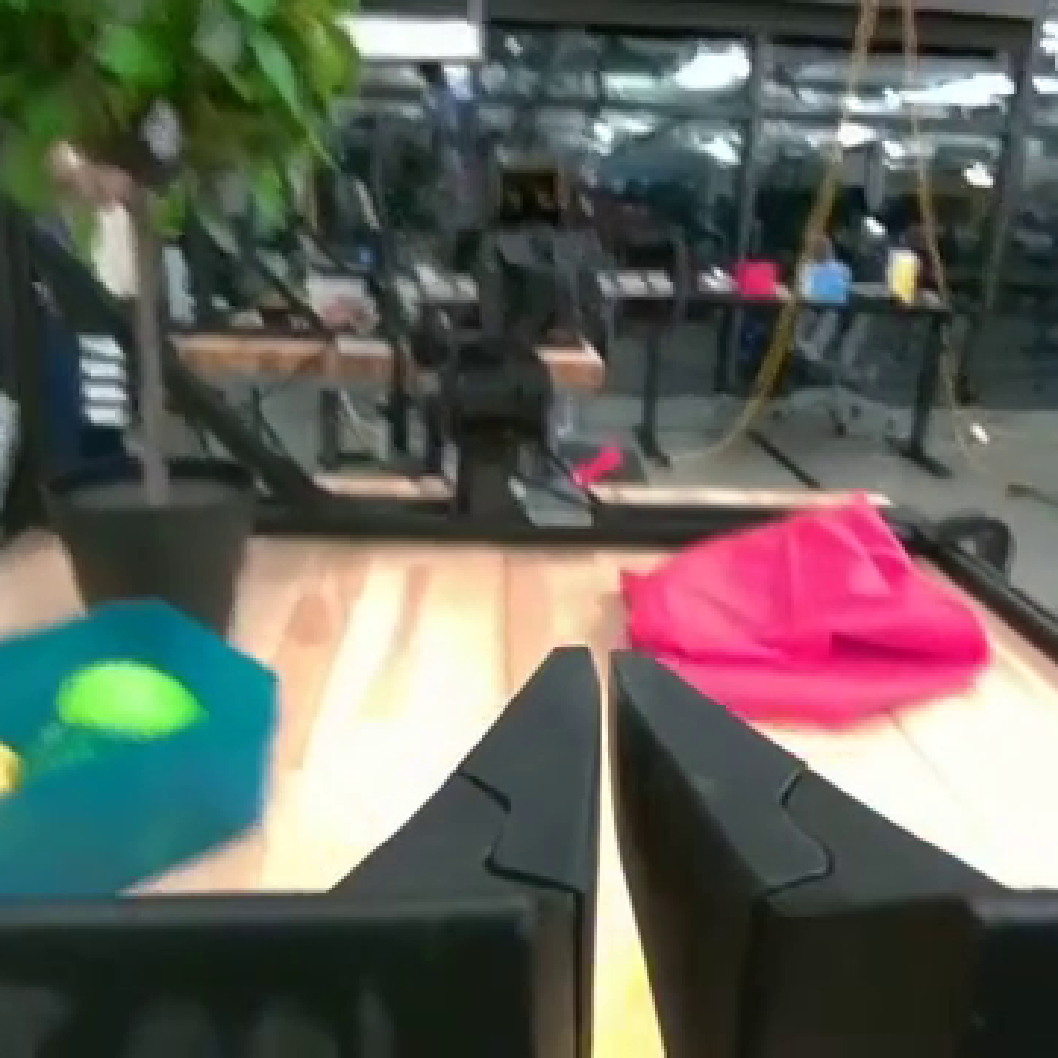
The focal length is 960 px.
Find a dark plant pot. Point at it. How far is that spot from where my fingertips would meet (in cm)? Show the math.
Where the fingertips would meet: pixel (622, 688), depth ≈ 10.9 cm
Dark plant pot: pixel (148, 553), depth ≈ 51.8 cm
Ahead = object depth − fingertip depth = 51.8 − 10.9 = 40.9 cm
Right of the fingertips ≈ -21.7 cm
Down from the fingertips ≈ -0.3 cm
Straight-line distance = √(ahead² + right² + down²) = √(40.9² + (-21.7)² + (-0.3)²) = 46.3 cm
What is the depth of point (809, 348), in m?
4.775
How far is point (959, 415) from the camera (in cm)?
480.7
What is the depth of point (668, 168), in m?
4.456
